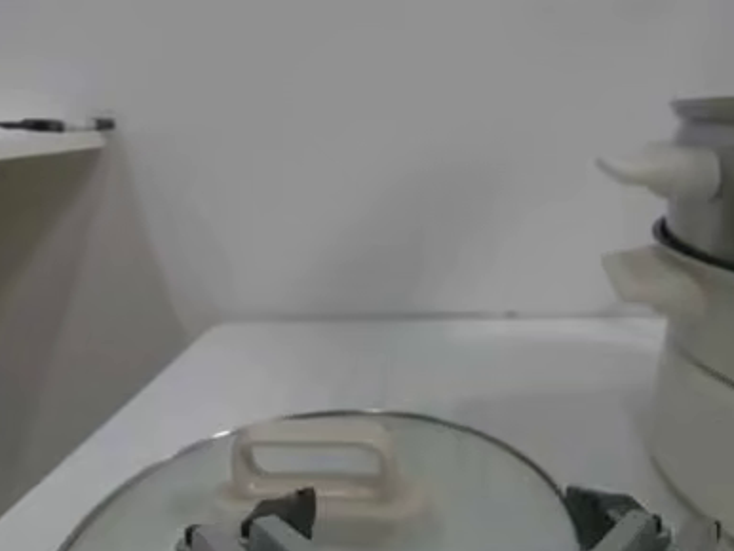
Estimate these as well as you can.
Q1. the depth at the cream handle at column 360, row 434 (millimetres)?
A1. About 318 millimetres

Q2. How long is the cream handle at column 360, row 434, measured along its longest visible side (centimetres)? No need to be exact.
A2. About 9 centimetres

